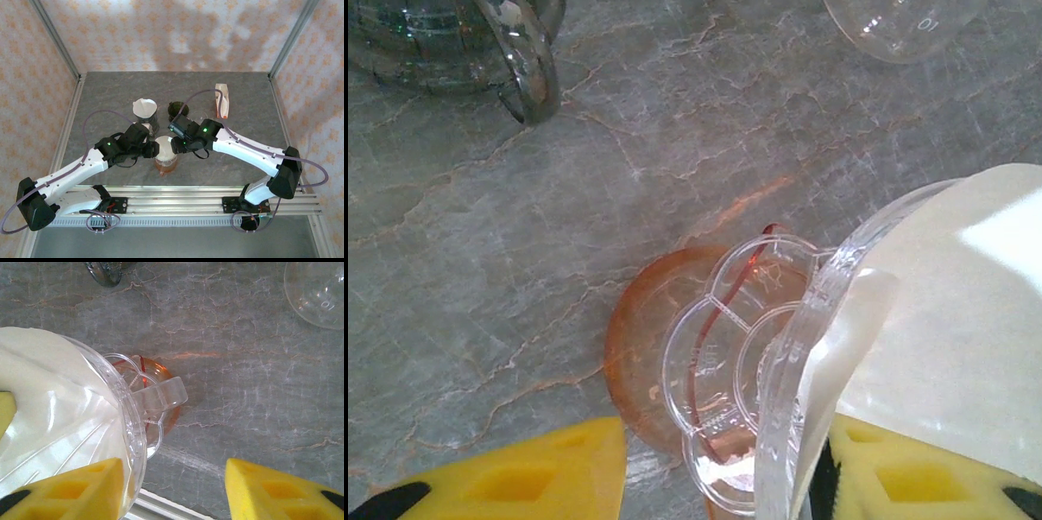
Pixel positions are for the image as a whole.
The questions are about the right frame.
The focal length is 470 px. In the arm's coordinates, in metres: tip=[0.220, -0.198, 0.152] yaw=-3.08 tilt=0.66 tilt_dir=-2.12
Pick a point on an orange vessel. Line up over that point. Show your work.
Orange vessel: pixel (638, 359)
Where the gripper would land: (599, 358)
Gap right in the picture ~ 0.019 m
Gap up in the picture ~ -0.001 m
Picture right, in the arm's axes = (cos(yaw), sin(yaw)) = (cos(-3.08), sin(-3.08)) = (-0.998, -0.062)
Picture up, in the arm's axes = (-sin(yaw), cos(yaw)) = (0.062, -0.998)
Move = gap right * picture right + gap up * picture up = 0.019 * (-0.998, -0.062) + (-0.001) * (0.062, -0.998) = (-0.019, 0.000) m
Goal = tip + move = (0.220, -0.198) + (-0.019, 0.000) = (0.201, -0.198) m
Length of the move = sqrt((-0.019)**2 + 0.000**2) = 0.019 m
Already lined up (within 0.02 m)? 0.019 < 0.02, so yes
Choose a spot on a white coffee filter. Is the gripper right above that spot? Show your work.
White coffee filter: pixel (977, 335)
Where the gripper would land: (599, 358)
Gap right in the picture ~ 0.070 m
Gap up in the picture ~ 0.018 m
Picture right, in the arm's axes = (cos(yaw), sin(yaw)) = (cos(-3.08), sin(-3.08)) = (-0.998, -0.062)
Picture up, in the arm's axes = (-sin(yaw), cos(yaw)) = (0.062, -0.998)
Move = gap right * picture right + gap up * picture up = 0.070 * (-0.998, -0.062) + 0.018 * (0.062, -0.998) = (-0.069, -0.022) m
Goal = tip + move = (0.220, -0.198) + (-0.069, -0.022) = (0.151, -0.220) m
Length of the move = sqrt((-0.069)**2 + (-0.022)**2) = 0.072 m
Lined up (within 0.02 m)? 0.072 >= 0.02, so no
